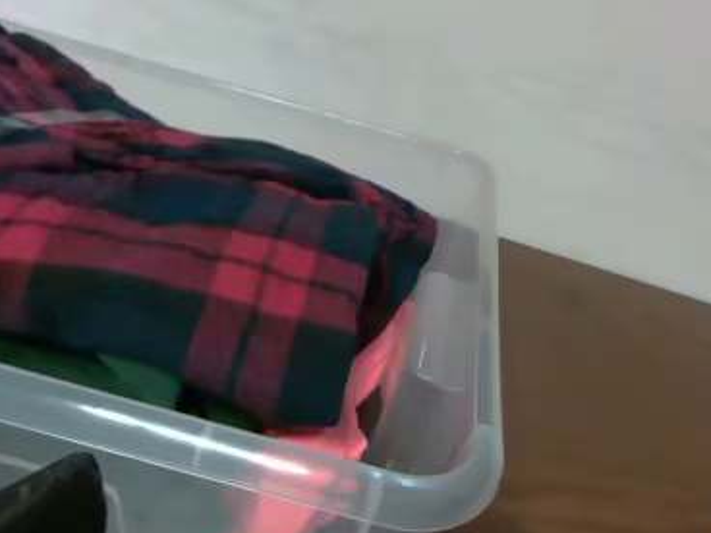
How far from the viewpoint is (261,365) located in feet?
0.642

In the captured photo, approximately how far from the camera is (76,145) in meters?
0.262

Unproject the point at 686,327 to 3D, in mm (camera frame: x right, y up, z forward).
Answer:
(299, -55, 539)

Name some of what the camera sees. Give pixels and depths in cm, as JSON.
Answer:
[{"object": "plaid garment", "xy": [89, 242], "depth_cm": 20.2}]

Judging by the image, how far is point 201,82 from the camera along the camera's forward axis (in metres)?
0.386

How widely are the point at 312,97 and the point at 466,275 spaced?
1.174 feet

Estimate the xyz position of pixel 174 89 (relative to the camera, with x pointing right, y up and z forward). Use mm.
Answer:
(-106, 105, 385)

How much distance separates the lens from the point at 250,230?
21.9cm

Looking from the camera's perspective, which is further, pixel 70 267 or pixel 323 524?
pixel 70 267

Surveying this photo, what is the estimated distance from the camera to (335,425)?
8.21 inches

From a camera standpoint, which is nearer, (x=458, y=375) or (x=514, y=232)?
(x=458, y=375)

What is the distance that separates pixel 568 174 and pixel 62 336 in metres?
0.495

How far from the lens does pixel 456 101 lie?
580mm

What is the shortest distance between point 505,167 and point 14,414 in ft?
1.661

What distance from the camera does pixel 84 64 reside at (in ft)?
1.249

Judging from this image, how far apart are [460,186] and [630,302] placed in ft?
0.924

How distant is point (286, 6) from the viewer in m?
0.582
